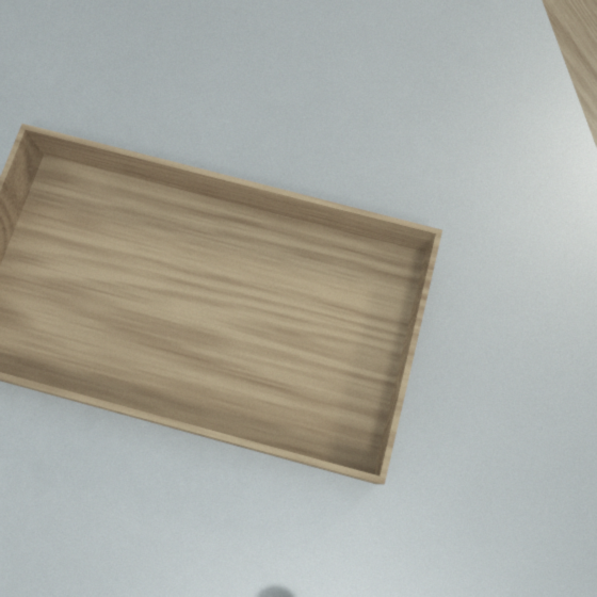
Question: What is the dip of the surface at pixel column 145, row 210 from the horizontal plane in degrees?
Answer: 0

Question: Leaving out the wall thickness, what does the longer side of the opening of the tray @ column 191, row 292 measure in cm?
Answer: 23.9

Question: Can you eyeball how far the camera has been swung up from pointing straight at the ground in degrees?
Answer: 15

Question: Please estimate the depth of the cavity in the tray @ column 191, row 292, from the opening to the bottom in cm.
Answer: 3.2

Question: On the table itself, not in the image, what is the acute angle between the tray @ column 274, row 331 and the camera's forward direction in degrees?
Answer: 78

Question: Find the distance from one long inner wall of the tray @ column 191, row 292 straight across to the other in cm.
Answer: 13.4

